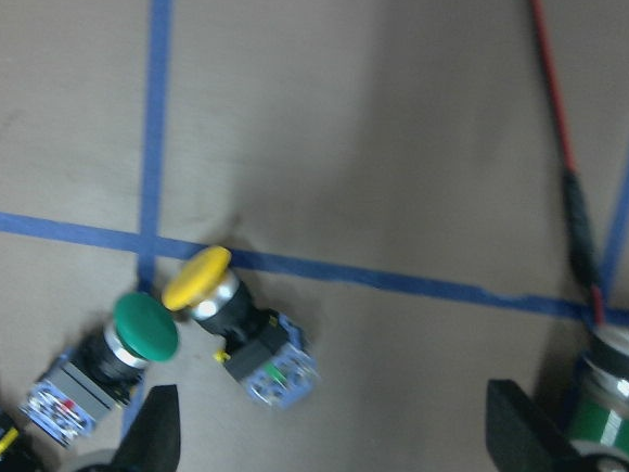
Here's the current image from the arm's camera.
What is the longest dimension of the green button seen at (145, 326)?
36 mm.

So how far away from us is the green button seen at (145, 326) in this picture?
235 mm.

